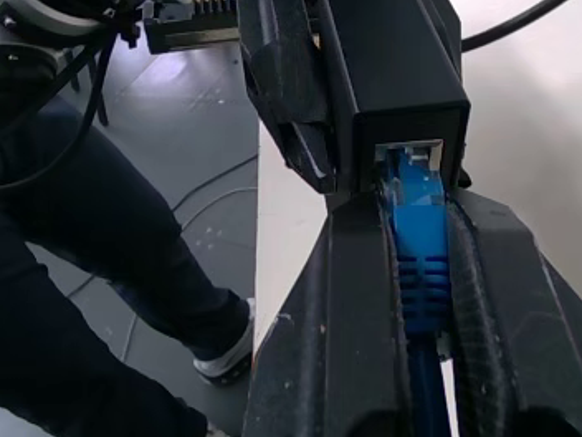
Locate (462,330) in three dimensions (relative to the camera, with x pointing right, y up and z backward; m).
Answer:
(0.019, -0.012, -0.072)

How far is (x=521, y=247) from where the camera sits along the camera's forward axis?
0.073 metres

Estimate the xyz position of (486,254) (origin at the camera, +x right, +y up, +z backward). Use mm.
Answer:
(22, -4, -72)

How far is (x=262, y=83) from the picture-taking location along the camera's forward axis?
0.125m

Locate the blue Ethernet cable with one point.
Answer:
(417, 237)

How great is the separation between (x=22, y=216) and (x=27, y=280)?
0.076m

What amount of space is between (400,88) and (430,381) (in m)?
0.045

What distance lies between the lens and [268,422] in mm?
63

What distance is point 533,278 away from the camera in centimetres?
6.9

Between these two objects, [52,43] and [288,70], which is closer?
[288,70]

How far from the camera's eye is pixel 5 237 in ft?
2.319

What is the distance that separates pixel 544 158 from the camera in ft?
0.841

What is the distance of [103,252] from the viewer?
0.842 meters

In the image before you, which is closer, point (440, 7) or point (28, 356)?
point (440, 7)

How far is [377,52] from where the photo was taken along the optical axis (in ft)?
0.349

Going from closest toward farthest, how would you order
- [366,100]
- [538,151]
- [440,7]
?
[366,100] < [440,7] < [538,151]

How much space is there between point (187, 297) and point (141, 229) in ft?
0.453

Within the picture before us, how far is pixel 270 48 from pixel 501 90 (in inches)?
7.67
